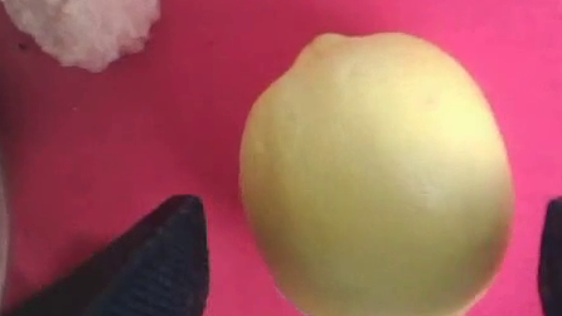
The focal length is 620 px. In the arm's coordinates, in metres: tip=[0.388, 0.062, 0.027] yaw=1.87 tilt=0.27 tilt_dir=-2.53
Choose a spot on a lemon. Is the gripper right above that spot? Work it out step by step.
Lemon: at (374, 169)
Where the gripper would land: (379, 242)
Error right in the image ≈ 0.000 m
Error up in the image ≈ 0.017 m
Image right, in the arm's axes = (cos(yaw), sin(yaw)) = (cos(1.87), sin(1.87)) = (-0.295, 0.956)
Image up, in the arm's axes = (-sin(yaw), cos(yaw)) = (-0.956, -0.295)
Move = error right × image right + error up × image up = 0.000 × (-0.295, 0.956) + 0.017 × (-0.956, -0.295) = (-0.016, -0.005) m
Goal = tip + move = (0.388, 0.062) + (-0.016, -0.005) = (0.372, 0.057) m
Length of the move = √((-0.016)² + (-0.005)²) = 0.017 m
Lined up (within 0.02 m)? 0.017 < 0.02, so yes
